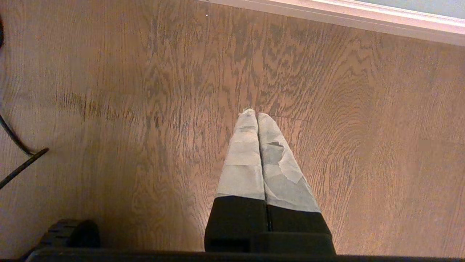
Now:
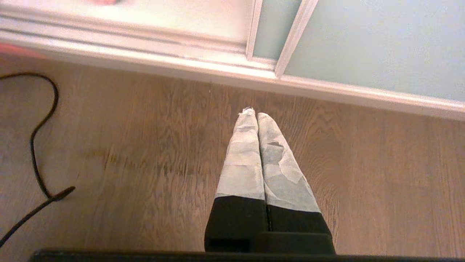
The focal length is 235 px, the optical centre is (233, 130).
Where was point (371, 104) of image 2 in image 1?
[425, 36]
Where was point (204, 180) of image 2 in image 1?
[203, 133]
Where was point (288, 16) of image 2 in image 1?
out of view
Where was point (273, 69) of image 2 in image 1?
out of view
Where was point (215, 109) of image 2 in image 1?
[215, 41]
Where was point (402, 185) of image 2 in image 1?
[437, 141]
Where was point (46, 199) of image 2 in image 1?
[25, 155]
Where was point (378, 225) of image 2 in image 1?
[398, 184]
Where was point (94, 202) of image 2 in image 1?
[79, 157]
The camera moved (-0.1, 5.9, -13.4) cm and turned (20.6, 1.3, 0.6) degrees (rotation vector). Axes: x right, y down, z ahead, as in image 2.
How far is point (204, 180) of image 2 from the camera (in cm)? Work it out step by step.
Same point in image 1: (203, 133)
Lens distortion: small
Without the rotation = (203, 133) rotated by (-20.6, -1.3, -0.6) degrees = (196, 222)
Parallax in y = 222 − 180 = 42 px
Pixels from centre = 222 − 130 = 92 px
Depth = (focal length × move down − pixels from centre × move ahead) ÷ parallax = (235 × 5.9 − 92 × (-13.4)) ÷ 42 = (1386.5 − (-1232.8)) ÷ 42 = 2619.3 ÷ 42 = 62.4 cm
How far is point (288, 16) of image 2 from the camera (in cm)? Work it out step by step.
Same point in image 1: out of view, so can't triangulate
Depth by eye ≈ 46.3 cm
